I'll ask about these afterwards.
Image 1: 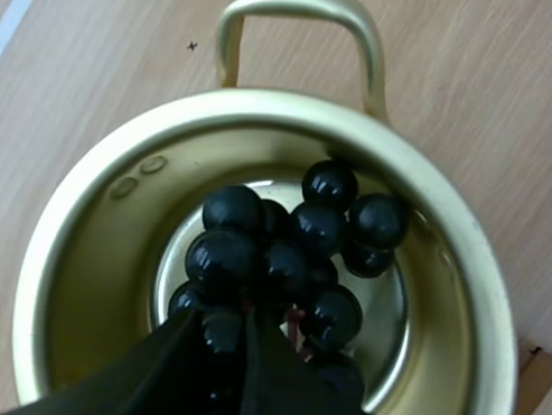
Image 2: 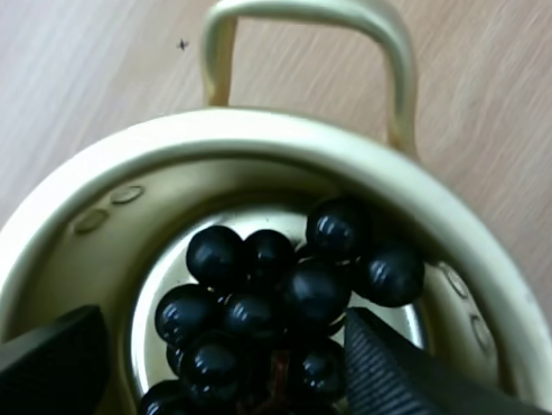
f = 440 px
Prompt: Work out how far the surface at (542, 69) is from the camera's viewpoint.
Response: 16.3 cm

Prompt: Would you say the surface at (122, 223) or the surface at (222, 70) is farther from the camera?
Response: the surface at (122, 223)

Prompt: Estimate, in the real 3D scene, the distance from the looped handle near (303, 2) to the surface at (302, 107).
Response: 9.1 cm

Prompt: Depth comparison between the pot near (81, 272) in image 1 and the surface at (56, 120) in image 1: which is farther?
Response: the surface at (56, 120) in image 1

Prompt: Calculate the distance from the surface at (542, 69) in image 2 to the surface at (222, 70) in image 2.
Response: 12.7 cm

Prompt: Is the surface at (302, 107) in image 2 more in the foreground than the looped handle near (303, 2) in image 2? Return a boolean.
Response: false

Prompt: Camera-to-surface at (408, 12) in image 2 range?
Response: 17.4 cm

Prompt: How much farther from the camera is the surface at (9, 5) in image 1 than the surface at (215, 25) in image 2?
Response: 14.8 cm

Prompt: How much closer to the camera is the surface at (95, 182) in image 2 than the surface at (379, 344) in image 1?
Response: 6.7 cm

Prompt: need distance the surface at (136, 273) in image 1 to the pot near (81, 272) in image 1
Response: 3.4 cm

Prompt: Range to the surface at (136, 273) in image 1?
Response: 19.9 cm

